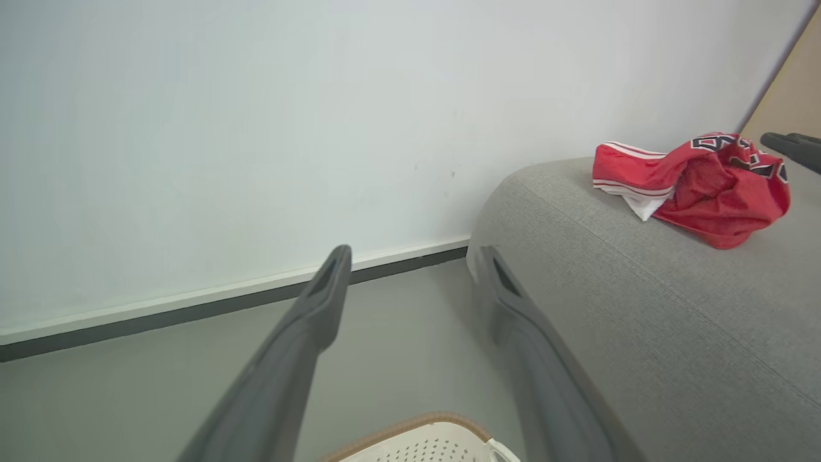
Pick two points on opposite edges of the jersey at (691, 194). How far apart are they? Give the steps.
Real size: about 11.8 cm
Endpoints: (687, 142), (695, 235)
Size in pixels = sqrt((695 - 687)^2 + (235 - 142)^2) = 93 px
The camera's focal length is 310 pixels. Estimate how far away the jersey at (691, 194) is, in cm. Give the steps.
Distance from the camera = focal length * real size / size in pixels = 310 * 11.8 / 93 = 39.3 cm
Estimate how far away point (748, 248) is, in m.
0.38
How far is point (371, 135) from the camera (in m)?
0.53
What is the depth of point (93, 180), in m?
0.39
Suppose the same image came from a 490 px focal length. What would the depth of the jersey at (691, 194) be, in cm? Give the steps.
Distance from the camera = focal length * real size / size in pixels = 490 * 11.8 / 93 = 62.2 cm
